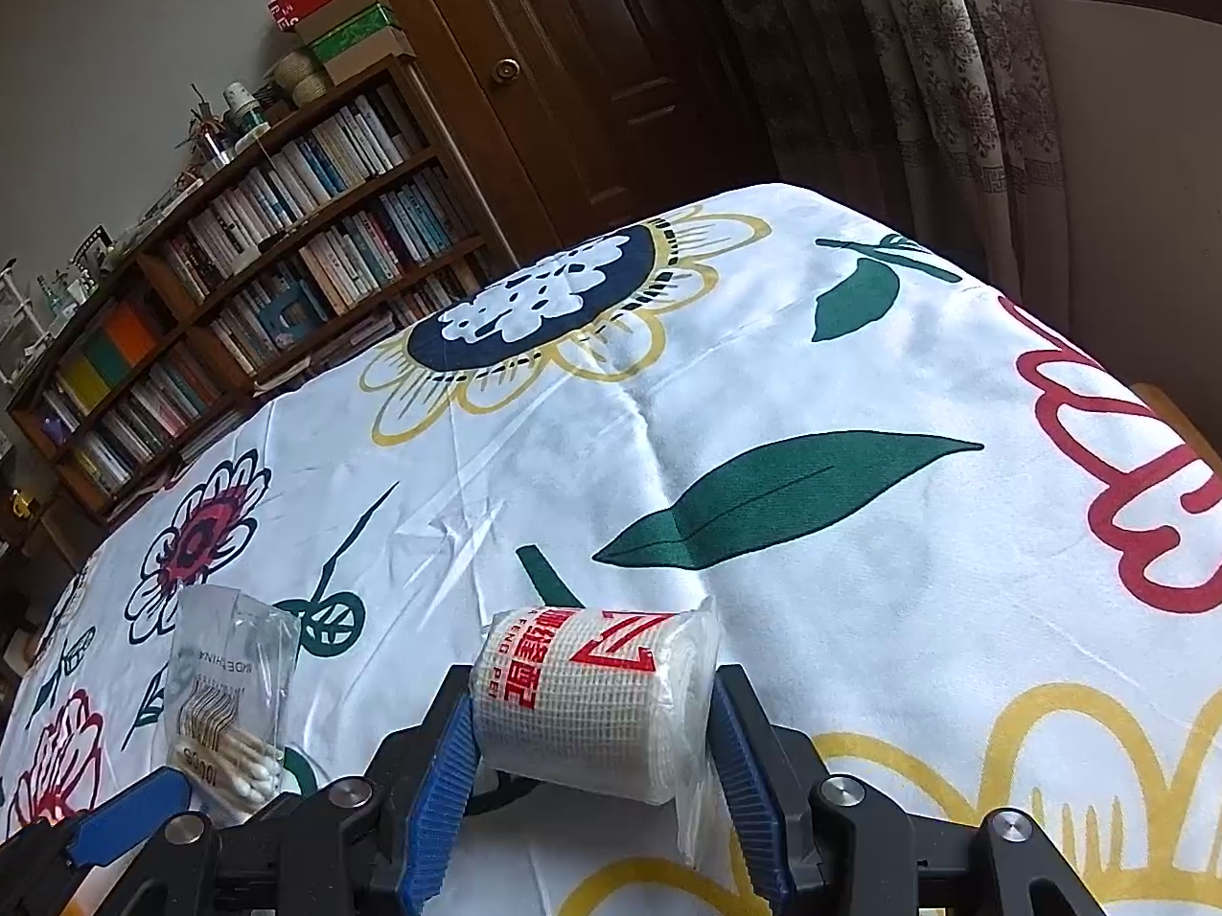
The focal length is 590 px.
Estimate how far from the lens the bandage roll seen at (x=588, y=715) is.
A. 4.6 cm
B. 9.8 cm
B
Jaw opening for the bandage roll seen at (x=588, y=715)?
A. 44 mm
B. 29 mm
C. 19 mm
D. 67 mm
A
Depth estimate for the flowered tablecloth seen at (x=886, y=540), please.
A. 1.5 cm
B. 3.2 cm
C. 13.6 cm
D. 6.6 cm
C
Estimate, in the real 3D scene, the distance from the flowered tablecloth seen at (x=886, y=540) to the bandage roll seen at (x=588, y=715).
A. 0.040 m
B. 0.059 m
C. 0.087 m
C
